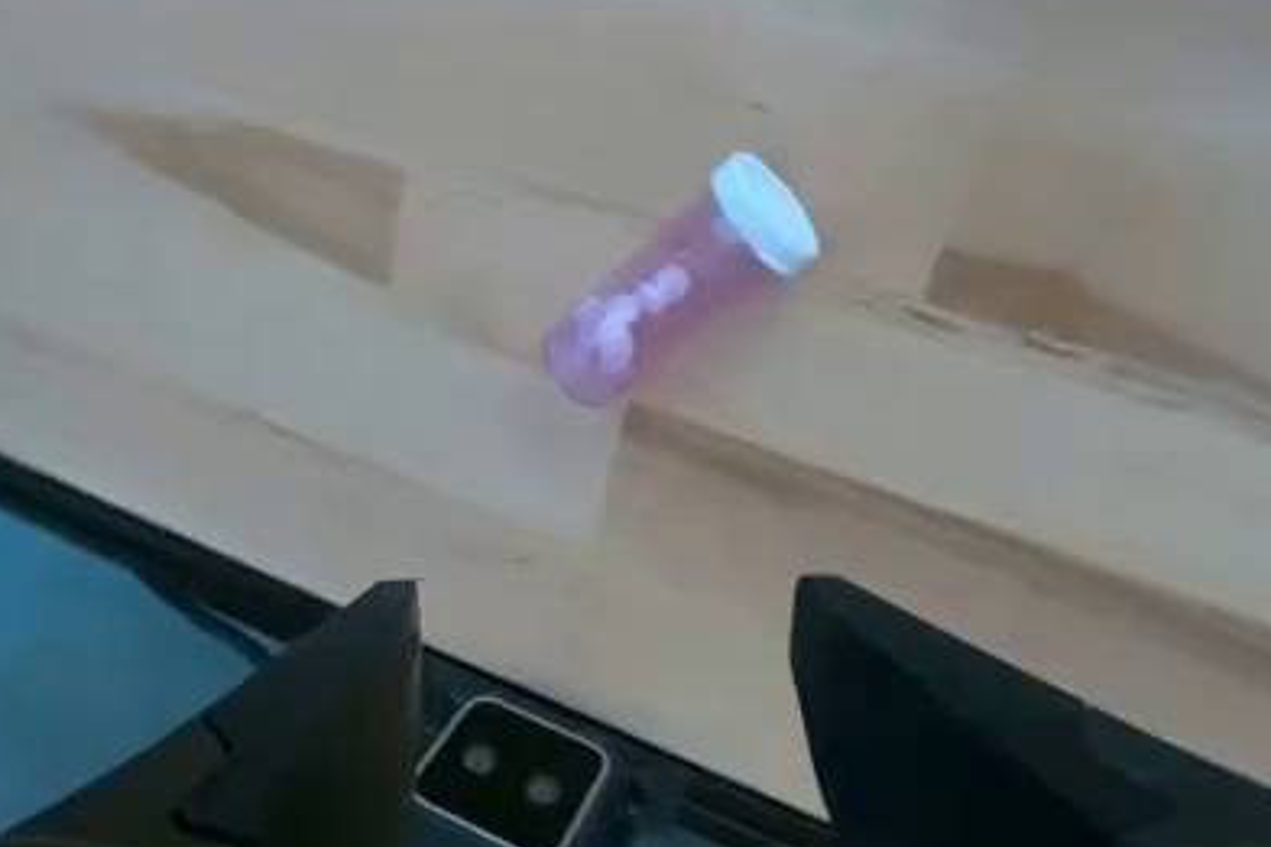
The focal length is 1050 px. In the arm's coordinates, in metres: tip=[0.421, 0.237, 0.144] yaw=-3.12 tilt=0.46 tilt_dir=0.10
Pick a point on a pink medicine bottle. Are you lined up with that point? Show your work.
Pink medicine bottle: at (672, 277)
Spot straight below the gripper: (867, 300)
Gap right in the picture ~ -0.043 m
Gap up in the picture ~ 0.001 m
Picture right, in the arm's axes = (cos(yaw), sin(yaw)) = (cos(-3.12), sin(-3.12)) = (-1.000, -0.022)
Picture up, in the arm's axes = (-sin(yaw), cos(yaw)) = (0.022, -1.000)
Move = gap right * picture right + gap up * picture up = -0.043 * (-1.000, -0.022) + 0.001 * (0.022, -1.000) = (0.043, 0.000) m
New position = tip + move = (0.421, 0.237) + (0.043, 0.000) = (0.464, 0.237) m
Length of the move = sqrt(0.043**2 + 0.000**2) = 0.043 m
Lined up (within 0.02 m)? 0.043 >= 0.02, so no
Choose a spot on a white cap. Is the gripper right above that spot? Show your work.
White cap: at (766, 212)
Spot straight below the gripper: (867, 300)
Gap right in the picture ~ -0.020 m
Gap up in the picture ~ 0.020 m
Picture right, in the arm's axes = (cos(yaw), sin(yaw)) = (cos(-3.12), sin(-3.12)) = (-1.000, -0.022)
Picture up, in the arm's axes = (-sin(yaw), cos(yaw)) = (0.022, -1.000)
Move = gap right * picture right + gap up * picture up = -0.020 * (-1.000, -0.022) + 0.020 * (0.022, -1.000) = (0.020, -0.020) m
New position = tip + move = (0.421, 0.237) + (0.020, -0.020) = (0.441, 0.217) m
Length of the move = sqrt(0.020**2 + (-0.020)**2) = 0.028 m
Lined up (within 0.02 m)? 0.028 >= 0.02, so no
